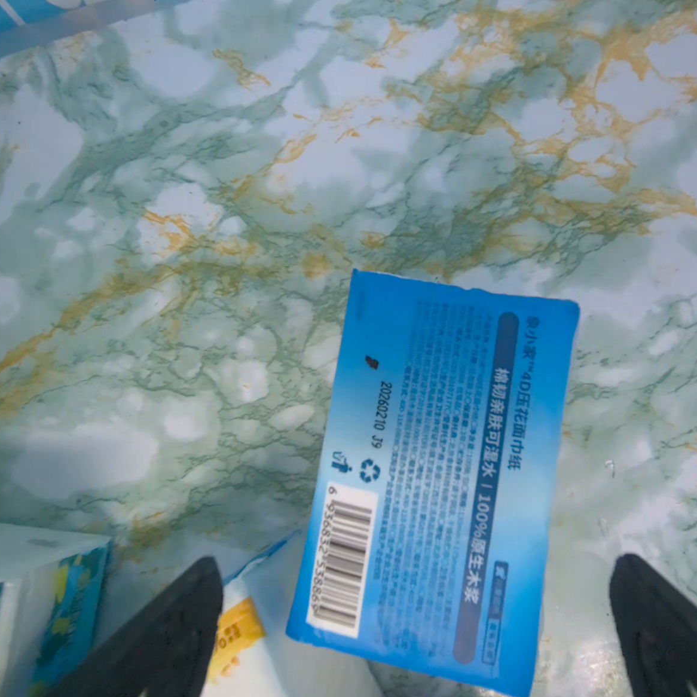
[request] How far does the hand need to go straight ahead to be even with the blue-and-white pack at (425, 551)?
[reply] Counting only the direction the gripper points, the blue-and-white pack at (425, 551) is ahead of the jaw tips by 3.3 cm.
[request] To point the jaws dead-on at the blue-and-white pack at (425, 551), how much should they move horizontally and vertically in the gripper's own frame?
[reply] To center the blue-and-white pack at (425, 551) on the tool axis, the gripper moves 0.6 cm right and 3.3 cm down.
